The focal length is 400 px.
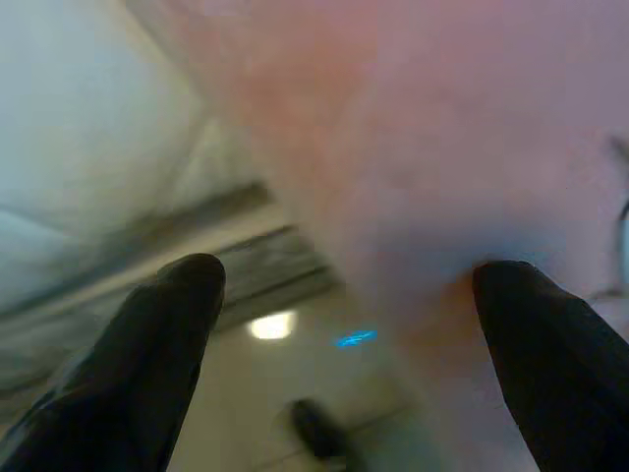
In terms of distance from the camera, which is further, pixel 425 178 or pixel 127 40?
pixel 127 40

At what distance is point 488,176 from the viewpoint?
97mm

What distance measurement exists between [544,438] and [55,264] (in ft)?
0.80

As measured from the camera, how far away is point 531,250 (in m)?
0.10

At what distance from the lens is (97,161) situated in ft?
0.66

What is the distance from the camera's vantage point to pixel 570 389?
2.53 inches

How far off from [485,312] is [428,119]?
46 millimetres

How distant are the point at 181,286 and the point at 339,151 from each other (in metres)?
0.05

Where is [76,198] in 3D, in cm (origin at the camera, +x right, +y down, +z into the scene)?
(-12.4, -2.1, 20.5)

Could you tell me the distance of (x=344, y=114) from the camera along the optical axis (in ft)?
0.31

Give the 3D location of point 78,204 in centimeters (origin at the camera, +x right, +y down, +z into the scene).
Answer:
(-12.4, -1.8, 20.7)

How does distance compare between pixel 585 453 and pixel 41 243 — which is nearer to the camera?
pixel 585 453

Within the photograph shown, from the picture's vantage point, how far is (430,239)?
96mm

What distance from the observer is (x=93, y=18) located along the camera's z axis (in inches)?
7.52

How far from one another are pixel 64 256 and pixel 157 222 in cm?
5.2

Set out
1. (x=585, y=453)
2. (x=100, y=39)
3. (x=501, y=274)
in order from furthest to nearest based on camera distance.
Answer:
(x=100, y=39) → (x=501, y=274) → (x=585, y=453)

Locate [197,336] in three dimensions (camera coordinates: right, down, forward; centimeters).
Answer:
(-2.5, 2.0, 8.2)

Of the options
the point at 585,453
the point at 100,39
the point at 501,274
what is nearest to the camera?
the point at 585,453

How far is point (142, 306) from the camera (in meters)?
0.07

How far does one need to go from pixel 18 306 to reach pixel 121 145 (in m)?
0.12

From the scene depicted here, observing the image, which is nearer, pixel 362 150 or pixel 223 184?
pixel 362 150

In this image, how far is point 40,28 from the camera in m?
0.19

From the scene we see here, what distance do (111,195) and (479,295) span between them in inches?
7.46
